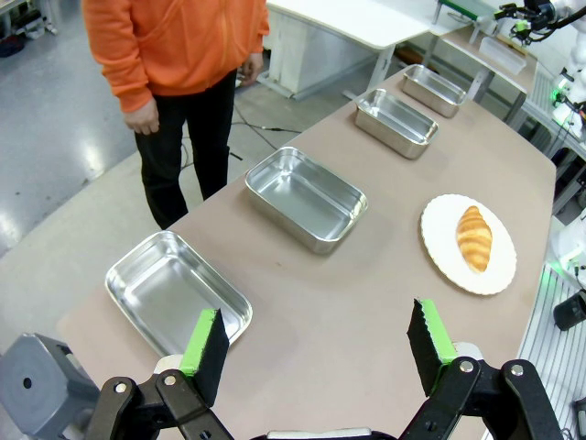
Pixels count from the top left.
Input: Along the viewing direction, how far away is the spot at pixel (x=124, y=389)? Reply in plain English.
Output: Close to 3 in.
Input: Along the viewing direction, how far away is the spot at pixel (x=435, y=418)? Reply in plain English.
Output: Close to 3 in.
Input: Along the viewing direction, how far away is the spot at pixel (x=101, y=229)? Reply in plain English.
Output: Close to 57 in.
